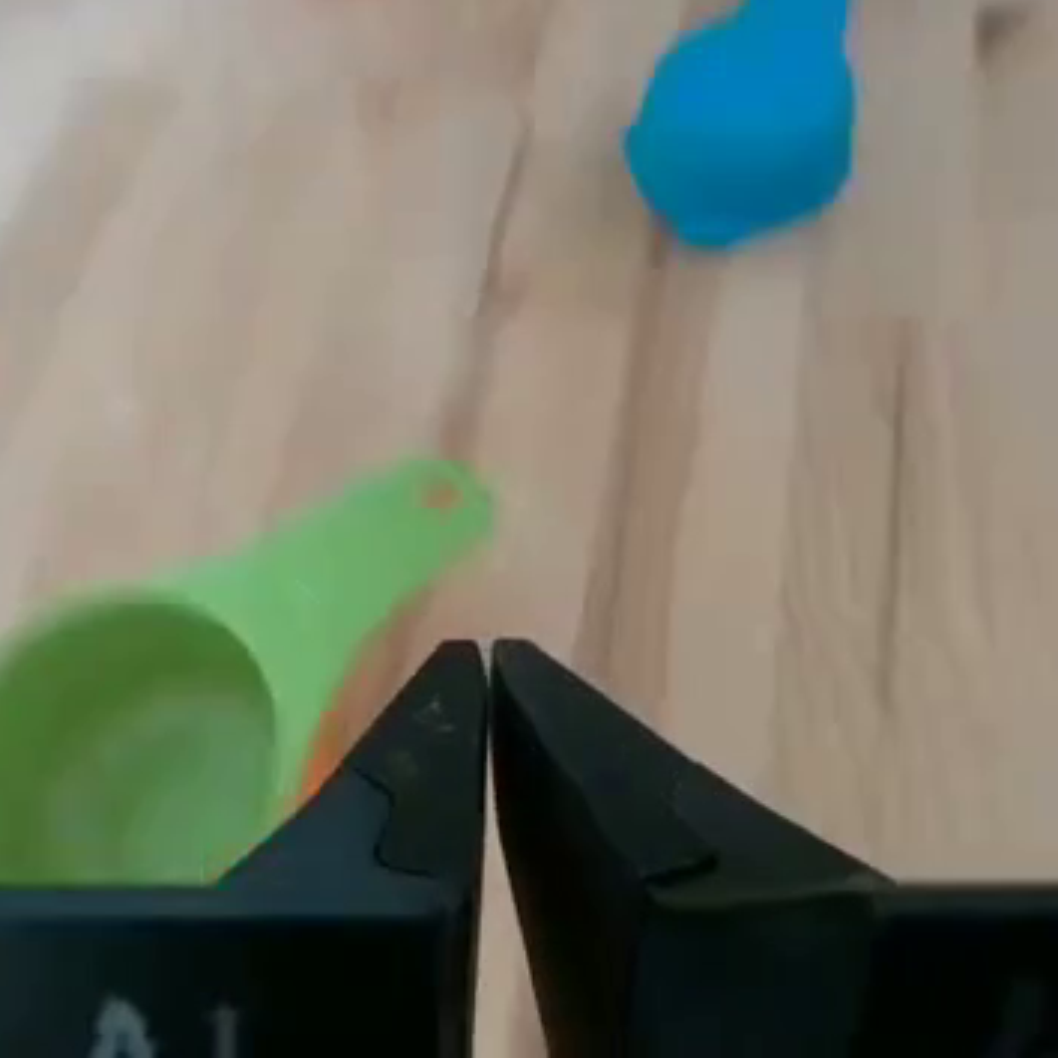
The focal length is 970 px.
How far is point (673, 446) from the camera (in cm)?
26.2
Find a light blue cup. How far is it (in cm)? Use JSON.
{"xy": [739, 135], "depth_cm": 27.1}
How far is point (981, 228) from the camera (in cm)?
27.7
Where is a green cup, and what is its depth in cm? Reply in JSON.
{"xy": [124, 754], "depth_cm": 23.4}
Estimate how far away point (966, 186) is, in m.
0.285
